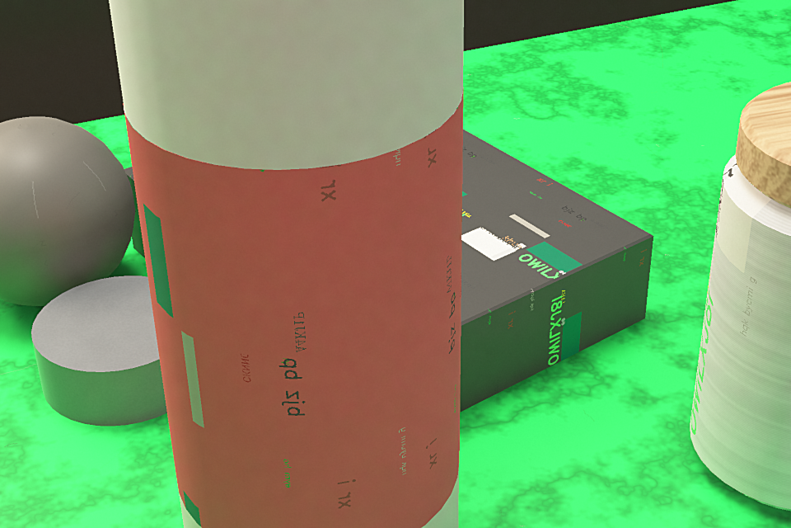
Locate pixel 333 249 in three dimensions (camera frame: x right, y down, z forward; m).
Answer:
(-0.013, -0.003, 0.278)

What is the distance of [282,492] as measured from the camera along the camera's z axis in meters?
0.31

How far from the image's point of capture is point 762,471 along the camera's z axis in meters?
0.39

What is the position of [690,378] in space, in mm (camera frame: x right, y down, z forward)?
(100, 39, 450)

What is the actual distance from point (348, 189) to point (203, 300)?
4.4 centimetres

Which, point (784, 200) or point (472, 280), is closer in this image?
point (784, 200)

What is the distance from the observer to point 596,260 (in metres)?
0.45

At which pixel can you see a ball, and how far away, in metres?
(58, 209), 0.453 metres

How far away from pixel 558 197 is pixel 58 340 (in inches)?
7.19

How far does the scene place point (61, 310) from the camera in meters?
0.45

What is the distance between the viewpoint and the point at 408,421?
31.4cm

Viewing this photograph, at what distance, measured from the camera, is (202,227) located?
0.28 meters

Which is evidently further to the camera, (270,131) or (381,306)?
(381,306)

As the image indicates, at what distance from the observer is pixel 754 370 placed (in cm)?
37.1

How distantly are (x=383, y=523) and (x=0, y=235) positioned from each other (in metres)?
0.20

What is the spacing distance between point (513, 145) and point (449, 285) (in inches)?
11.58

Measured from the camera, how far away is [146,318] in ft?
1.47

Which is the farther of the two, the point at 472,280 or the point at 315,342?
the point at 472,280
